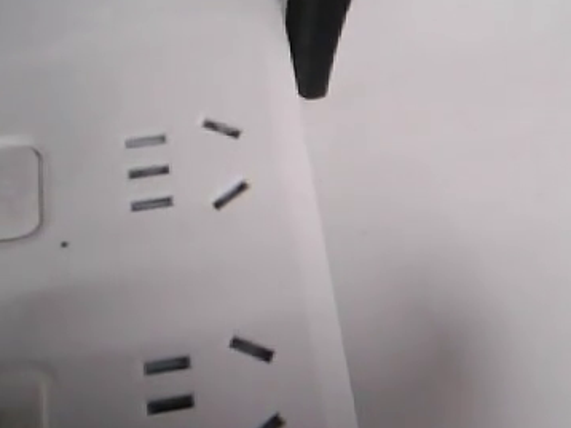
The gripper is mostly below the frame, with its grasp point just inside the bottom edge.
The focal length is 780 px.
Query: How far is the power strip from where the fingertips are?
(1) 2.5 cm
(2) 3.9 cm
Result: 2
